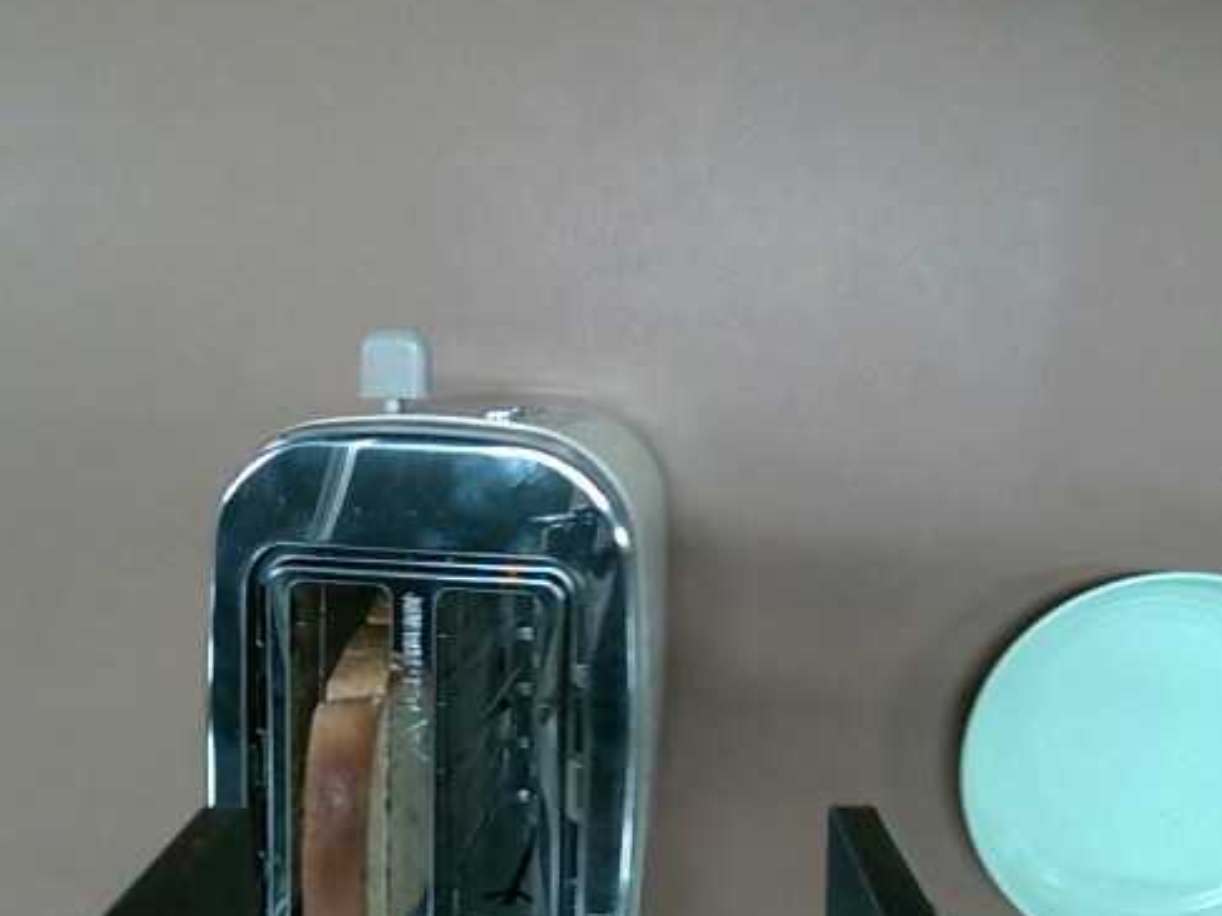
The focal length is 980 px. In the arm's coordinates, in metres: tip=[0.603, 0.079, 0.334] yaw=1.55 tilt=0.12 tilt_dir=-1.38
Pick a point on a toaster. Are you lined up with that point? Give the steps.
Toaster: pixel (613, 575)
Going straight down, the gripper lands at: (630, 590)
Gap right in the image ≈ -0.005 m
Gap up in the image ≈ 0.006 m
Image right, in the arm's axes = (cos(yaw), sin(yaw)) = (cos(1.55), sin(1.55)) = (0.021, 1.000)
Image up, in the arm's axes = (-sin(yaw), cos(yaw)) = (-1.000, 0.021)
Move = gap right * image right + gap up * image up = -0.005 * (0.021, 1.000) + 0.006 * (-1.000, 0.021) = (-0.006, -0.005) m
New position = tip + move = (0.603, 0.079) + (-0.006, -0.005) = (0.597, 0.074) m
Length of the move = sqrt((-0.006)^2 + (-0.005)^2) = 0.008 m
Lined up (within 0.02 m)? 0.008 < 0.02, so yes
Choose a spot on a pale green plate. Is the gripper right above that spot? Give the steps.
Pale green plate: pixel (1178, 769)
Going straight down, the gripper lands at: (630, 590)
Gap right in the image ≈ 0.258 m
Gap up in the image ≈ -0.133 m
Image right, in the arm's axes = (cos(yaw), sin(yaw)) = (cos(1.55), sin(1.55)) = (0.021, 1.000)
Image up, in the arm's axes = (-sin(yaw), cos(yaw)) = (-1.000, 0.021)
Move = gap right * image right + gap up * image up = 0.258 * (0.021, 1.000) + (-0.133) * (-1.000, 0.021) = (0.138, 0.255) m
New position = tip + move = (0.603, 0.079) + (0.138, 0.255) = (0.741, 0.334) m
Length of the move = sqrt(0.138^2 + 0.255^2) = 0.290 m
Lined up (within 0.02 m)? 0.290 >= 0.02, so no
